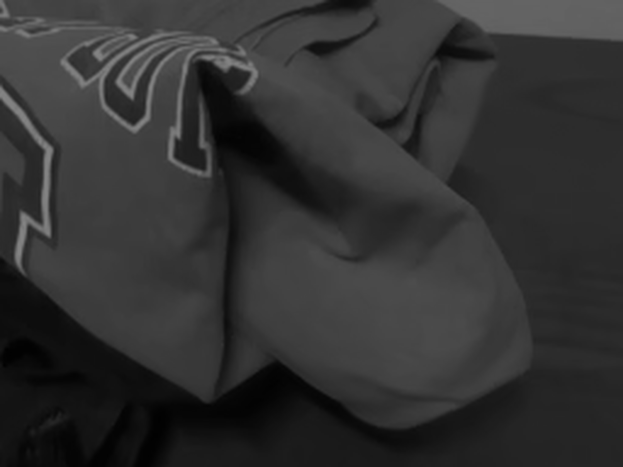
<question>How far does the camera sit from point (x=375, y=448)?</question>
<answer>299 mm.</answer>
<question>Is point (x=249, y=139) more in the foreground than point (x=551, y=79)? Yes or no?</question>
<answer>Yes.</answer>
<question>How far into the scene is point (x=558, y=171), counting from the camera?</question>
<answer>435 mm.</answer>
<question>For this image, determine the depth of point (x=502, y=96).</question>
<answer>510 mm.</answer>
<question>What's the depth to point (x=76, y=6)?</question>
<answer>292 mm.</answer>
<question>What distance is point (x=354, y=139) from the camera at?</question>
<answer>219 mm.</answer>
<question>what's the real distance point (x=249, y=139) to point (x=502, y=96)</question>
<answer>329 mm.</answer>
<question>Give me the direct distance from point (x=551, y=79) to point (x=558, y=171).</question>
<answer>120 mm.</answer>
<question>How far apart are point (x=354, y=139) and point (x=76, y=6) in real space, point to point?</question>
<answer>131 mm.</answer>
